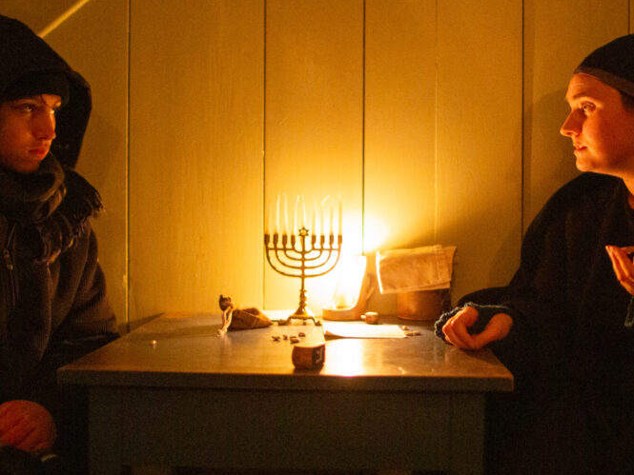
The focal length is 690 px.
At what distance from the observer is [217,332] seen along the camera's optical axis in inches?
66.9

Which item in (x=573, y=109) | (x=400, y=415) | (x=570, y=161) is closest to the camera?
(x=400, y=415)

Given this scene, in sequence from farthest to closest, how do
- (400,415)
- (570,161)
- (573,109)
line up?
(570,161), (573,109), (400,415)

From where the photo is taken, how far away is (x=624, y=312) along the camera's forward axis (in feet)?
5.03

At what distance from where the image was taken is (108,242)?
2.03 meters

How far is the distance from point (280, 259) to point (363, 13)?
0.74 m

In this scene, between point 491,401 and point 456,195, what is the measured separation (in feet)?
1.88

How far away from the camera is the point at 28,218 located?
62.2 inches

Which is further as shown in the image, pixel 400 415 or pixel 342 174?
pixel 342 174

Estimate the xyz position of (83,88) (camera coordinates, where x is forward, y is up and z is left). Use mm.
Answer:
(1710, 365, 565)

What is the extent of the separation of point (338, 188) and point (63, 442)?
941mm

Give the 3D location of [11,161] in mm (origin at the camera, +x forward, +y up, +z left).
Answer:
(1584, 171, 676)

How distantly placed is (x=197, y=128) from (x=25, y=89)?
53 centimetres

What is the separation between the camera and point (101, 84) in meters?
2.00

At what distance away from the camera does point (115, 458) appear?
4.47 ft

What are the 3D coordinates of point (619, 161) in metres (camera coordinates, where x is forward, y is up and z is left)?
(1.51, 0.17, -0.68)

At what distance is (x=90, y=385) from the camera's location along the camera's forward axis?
1340mm

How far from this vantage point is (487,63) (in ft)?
6.27

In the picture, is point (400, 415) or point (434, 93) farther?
point (434, 93)

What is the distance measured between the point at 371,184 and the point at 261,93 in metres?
0.41

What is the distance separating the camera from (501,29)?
6.26 feet

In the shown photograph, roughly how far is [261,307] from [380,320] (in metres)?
0.36

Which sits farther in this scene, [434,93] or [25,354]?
[434,93]
